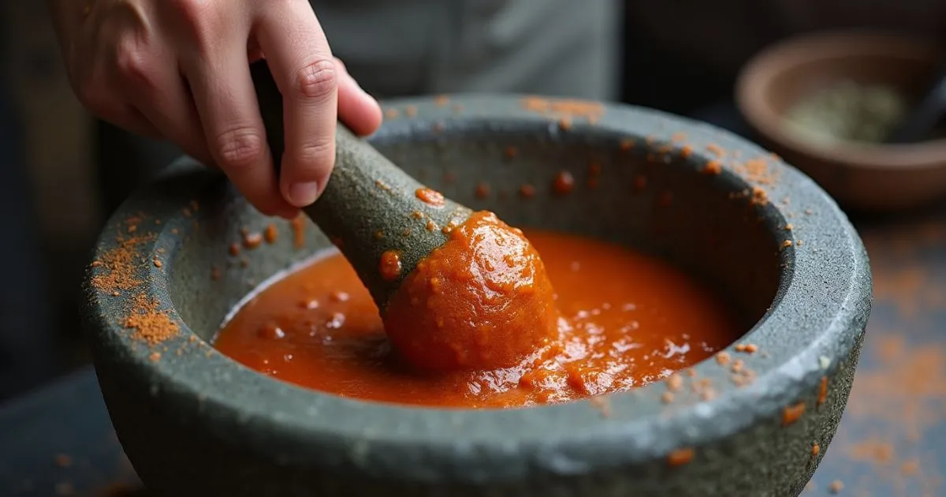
I'm about to grab the pestle handle. How wide is it, in cm? Format: JSON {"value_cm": 3.6}
